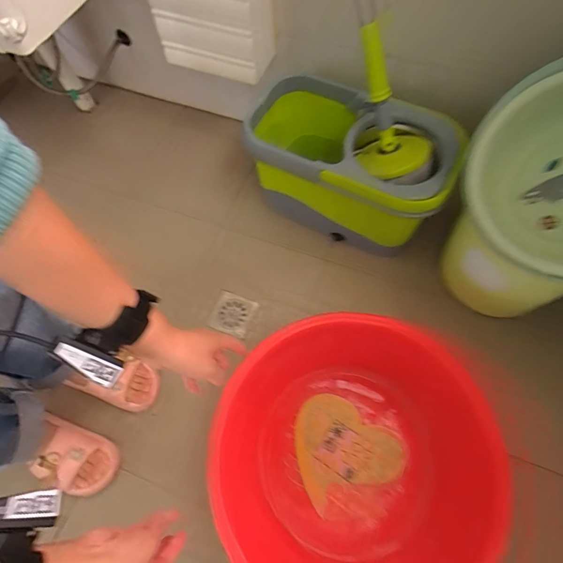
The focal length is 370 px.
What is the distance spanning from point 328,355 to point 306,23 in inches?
30.17

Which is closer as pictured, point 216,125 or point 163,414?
point 163,414

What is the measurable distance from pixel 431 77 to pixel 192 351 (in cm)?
83.1

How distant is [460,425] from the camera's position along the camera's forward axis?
68.1 centimetres

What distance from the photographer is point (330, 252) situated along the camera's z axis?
93.7 cm

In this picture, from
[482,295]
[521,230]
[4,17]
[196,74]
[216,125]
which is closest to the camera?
[4,17]

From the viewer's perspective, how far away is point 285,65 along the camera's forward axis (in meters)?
1.00

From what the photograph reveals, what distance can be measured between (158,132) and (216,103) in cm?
26.2

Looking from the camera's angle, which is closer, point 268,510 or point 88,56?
point 268,510

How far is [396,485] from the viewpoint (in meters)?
0.70

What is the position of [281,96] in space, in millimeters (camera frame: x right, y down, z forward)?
(1, -470, 937)

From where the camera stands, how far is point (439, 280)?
860 millimetres

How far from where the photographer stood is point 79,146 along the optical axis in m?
1.28

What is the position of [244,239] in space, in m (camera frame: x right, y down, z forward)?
(-0.096, -0.109, 0.954)

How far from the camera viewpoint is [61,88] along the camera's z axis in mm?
1060

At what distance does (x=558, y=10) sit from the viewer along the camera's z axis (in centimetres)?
54.7

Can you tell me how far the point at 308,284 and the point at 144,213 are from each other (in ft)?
1.56

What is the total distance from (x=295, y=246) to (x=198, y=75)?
0.57 m

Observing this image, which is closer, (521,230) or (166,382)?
(521,230)

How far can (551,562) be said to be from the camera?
65.4 centimetres

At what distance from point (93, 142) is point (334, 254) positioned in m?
0.95

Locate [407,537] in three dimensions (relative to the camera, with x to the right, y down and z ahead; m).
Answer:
(0.222, 0.454, 0.651)

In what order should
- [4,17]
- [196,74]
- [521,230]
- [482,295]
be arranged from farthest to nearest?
[196,74]
[482,295]
[521,230]
[4,17]
